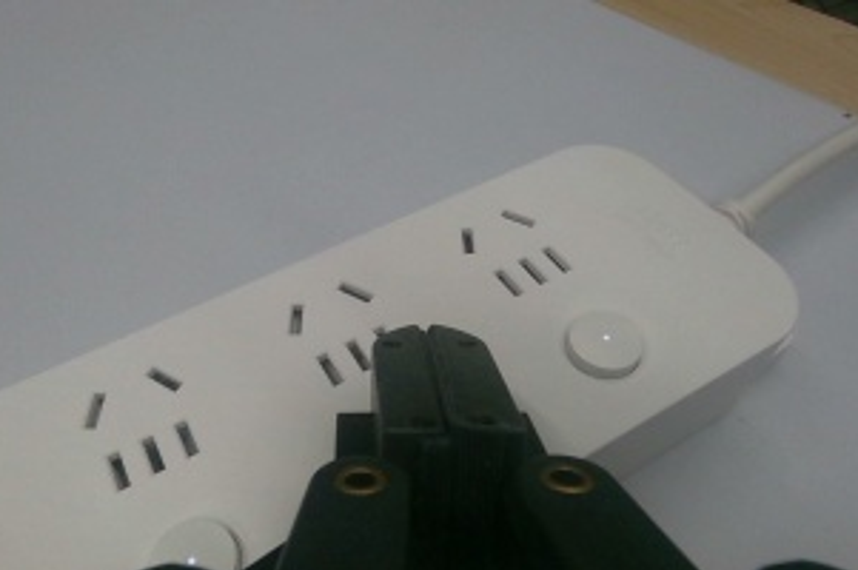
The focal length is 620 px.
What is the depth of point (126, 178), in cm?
20.4
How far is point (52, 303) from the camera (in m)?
0.174
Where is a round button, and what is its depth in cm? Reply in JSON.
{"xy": [605, 346], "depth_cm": 11.9}
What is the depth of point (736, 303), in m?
0.125
